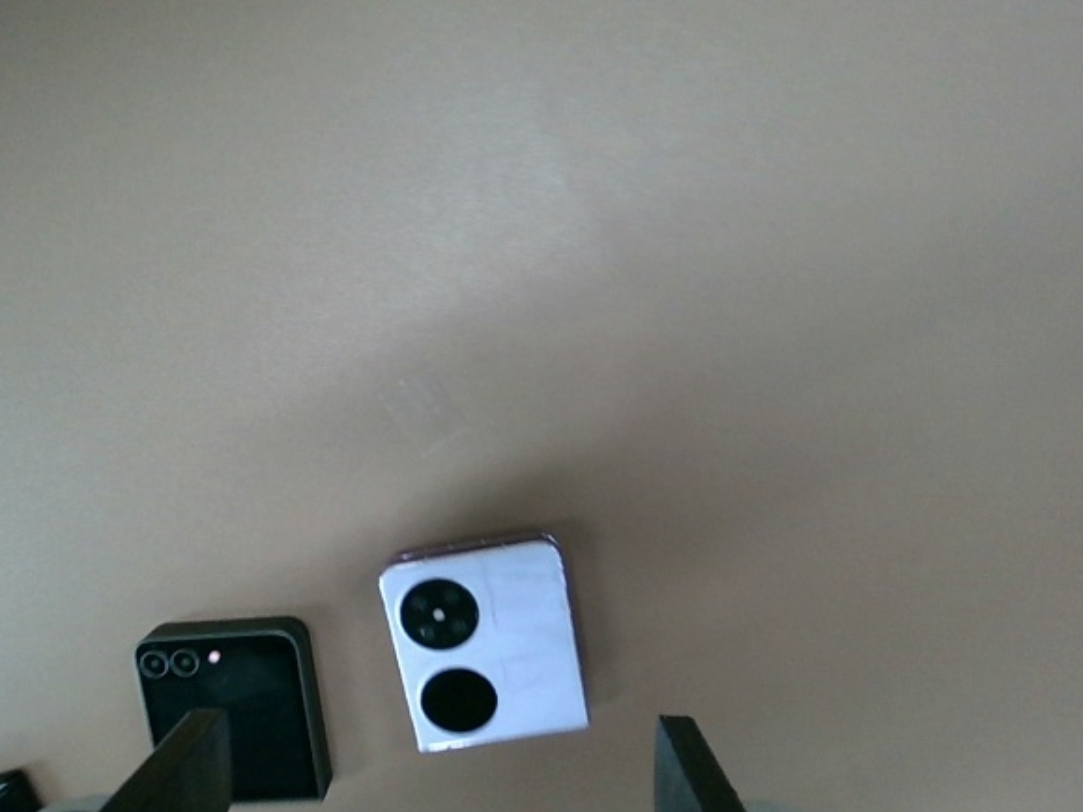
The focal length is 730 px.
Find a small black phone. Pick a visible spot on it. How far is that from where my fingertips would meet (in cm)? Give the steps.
Where the fingertips would meet: pixel (444, 731), depth ≈ 16.4 cm
Small black phone: pixel (249, 668), depth ≈ 30.3 cm
Ahead = object depth − fingertip depth = 30.3 − 16.4 = 13.9 cm
Right of the fingertips ≈ -9.1 cm
Down from the fingertips ≈ 2.6 cm
Straight-line distance = √(ahead² + right² + down²) = √(13.9² + (-9.1)² + 2.6²) = 16.8 cm
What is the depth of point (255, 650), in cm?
30.1
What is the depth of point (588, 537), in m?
0.30
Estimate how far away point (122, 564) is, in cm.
31.1
